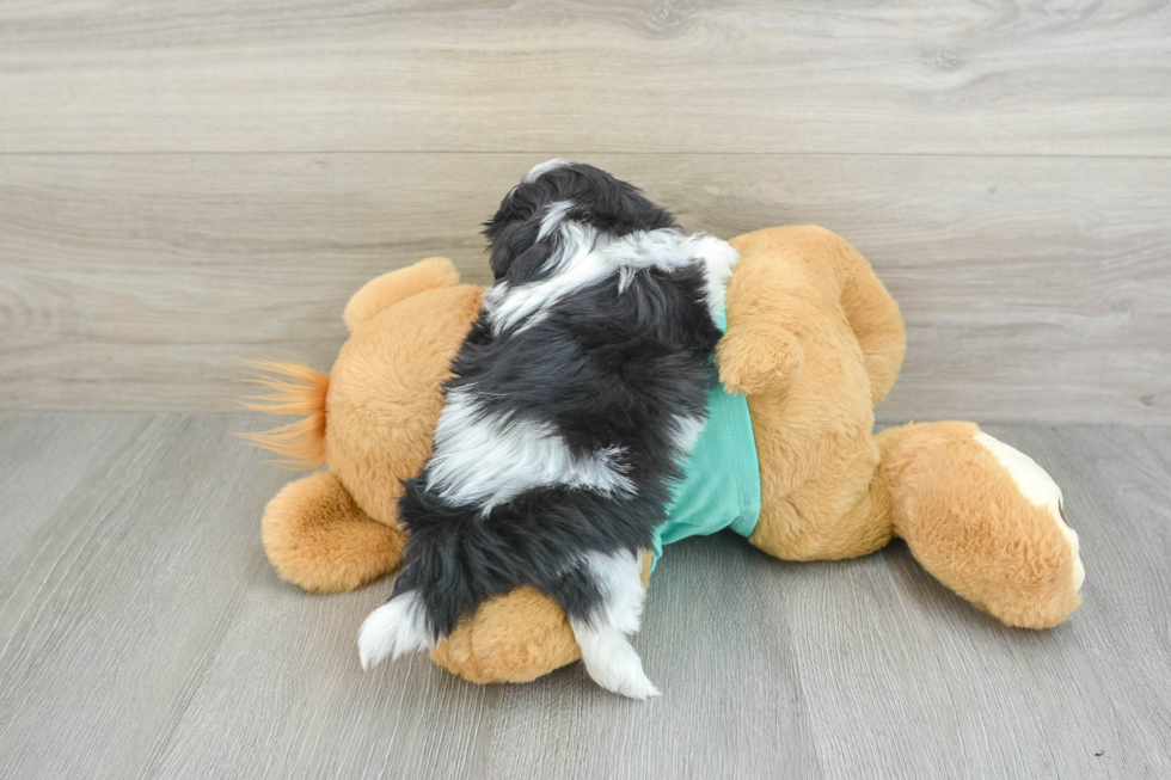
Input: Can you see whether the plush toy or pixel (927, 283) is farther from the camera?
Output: pixel (927, 283)
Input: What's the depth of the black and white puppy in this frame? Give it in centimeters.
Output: around 51.8cm
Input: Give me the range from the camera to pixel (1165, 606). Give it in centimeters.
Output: around 60.2cm
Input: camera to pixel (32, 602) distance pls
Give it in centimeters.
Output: around 63.4cm
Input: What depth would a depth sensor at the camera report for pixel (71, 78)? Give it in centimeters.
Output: around 71.6cm
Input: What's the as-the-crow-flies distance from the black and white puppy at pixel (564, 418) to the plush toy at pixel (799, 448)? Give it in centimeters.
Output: around 15.1cm
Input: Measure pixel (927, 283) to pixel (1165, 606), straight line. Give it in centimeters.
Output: around 26.1cm
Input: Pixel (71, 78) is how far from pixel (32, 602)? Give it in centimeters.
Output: around 36.0cm
